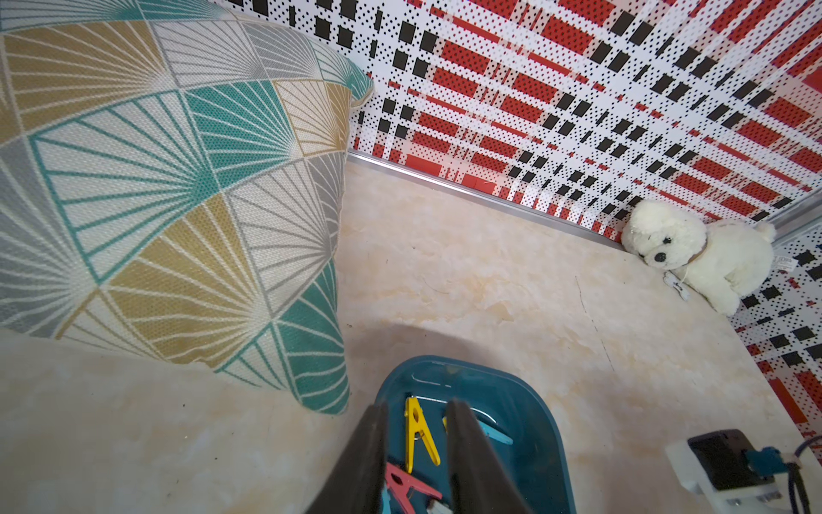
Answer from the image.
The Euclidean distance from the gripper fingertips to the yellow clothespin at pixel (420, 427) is 8 in.
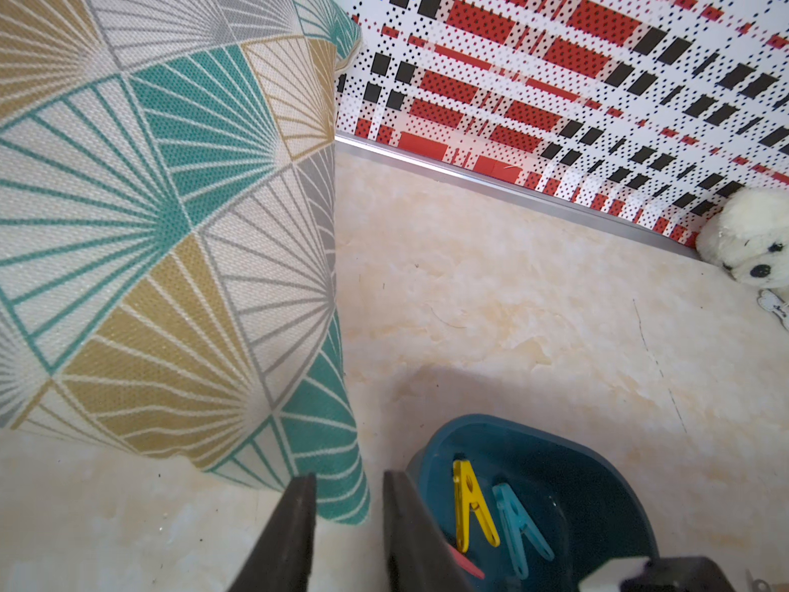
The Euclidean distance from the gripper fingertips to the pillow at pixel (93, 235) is 5 in.
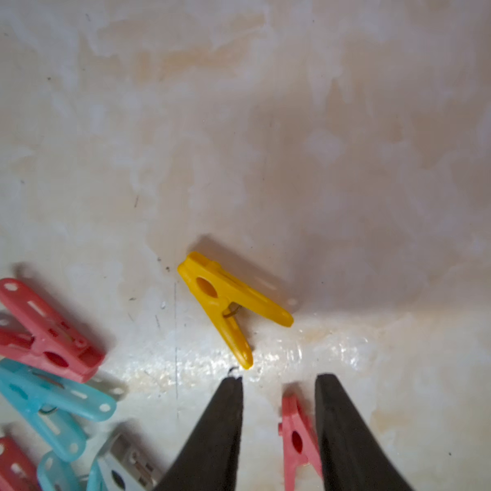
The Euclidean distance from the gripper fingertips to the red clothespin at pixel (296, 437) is 2 in.
